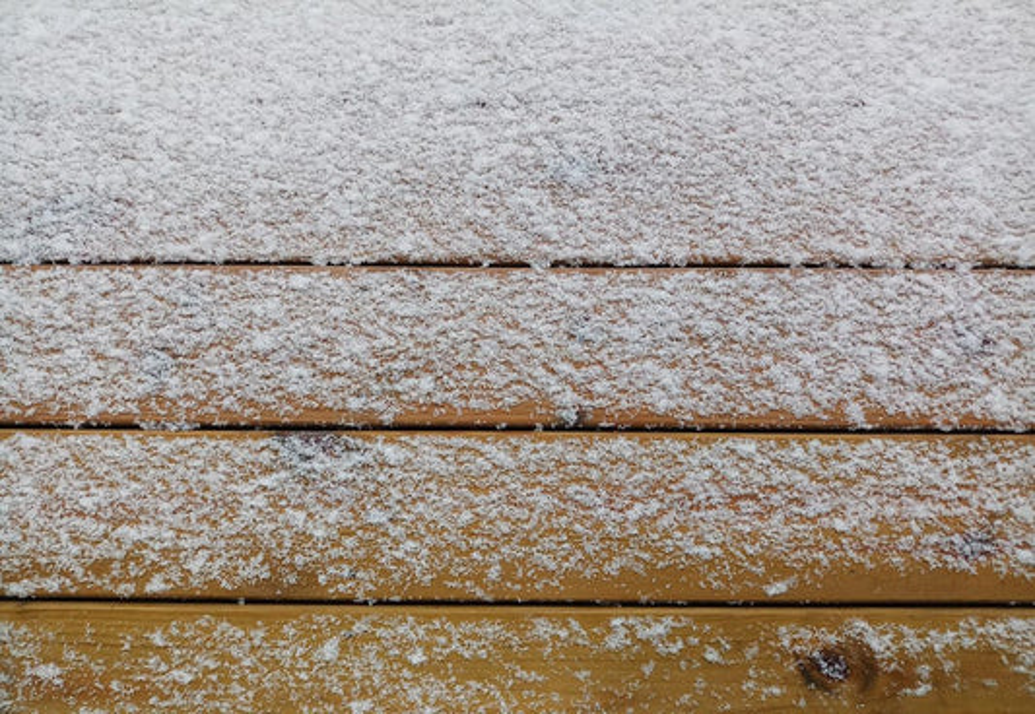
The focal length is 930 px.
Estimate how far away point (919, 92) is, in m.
0.918
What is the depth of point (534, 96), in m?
0.921
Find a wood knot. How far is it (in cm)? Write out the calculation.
Position in the image: (839, 668)
Edge pixels: (799, 670), (876, 664)
Apparent span = sqrt((876 - 799)^2 + (670 - 664)^2) = 77 px
Real span: about 5.8 cm
Distance from the camera = focal length * real span / apparent span = 930 * 5.8 / 77 = 70.1 cm
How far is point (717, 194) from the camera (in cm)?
86.4
